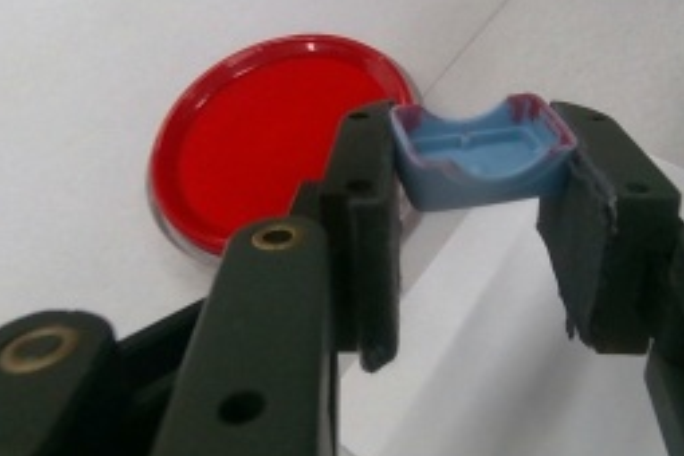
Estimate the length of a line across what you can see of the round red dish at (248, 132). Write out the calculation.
Physical size ≈ 7.4 cm
Opposite edges: (163, 216), (358, 42)
Size in the image = √((358 - 163)² + (216 - 42)²) = 261 px
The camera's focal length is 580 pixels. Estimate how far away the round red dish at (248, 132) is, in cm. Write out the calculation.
Distance = focal length · physical size / size in the image = 580 · 7.4 / 261 = 16.4 cm
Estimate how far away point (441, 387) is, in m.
0.134
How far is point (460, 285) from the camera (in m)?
0.147
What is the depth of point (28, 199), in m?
0.182
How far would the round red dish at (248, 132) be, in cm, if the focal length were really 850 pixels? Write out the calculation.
Distance = focal length · physical size / size in the image = 850 · 7.4 / 261 = 24.1 cm
